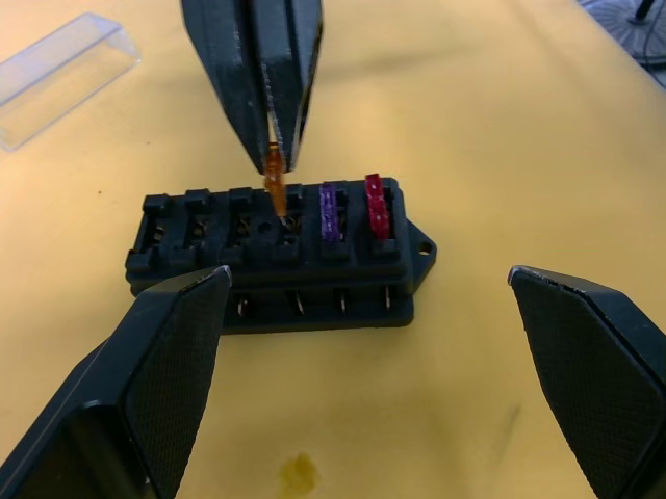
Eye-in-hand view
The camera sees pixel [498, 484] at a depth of 11 centimeters.
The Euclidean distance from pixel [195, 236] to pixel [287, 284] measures 4 centimeters.
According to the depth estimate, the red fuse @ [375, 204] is 12 centimeters from the camera.
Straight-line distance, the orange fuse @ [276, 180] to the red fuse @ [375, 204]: 3 centimeters.
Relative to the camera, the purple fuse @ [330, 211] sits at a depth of 13 centimeters.
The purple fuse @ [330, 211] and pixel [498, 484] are 9 centimeters apart.
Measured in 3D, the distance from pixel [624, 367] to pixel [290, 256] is 8 centimeters.
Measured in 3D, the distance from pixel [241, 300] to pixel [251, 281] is 1 centimeter.
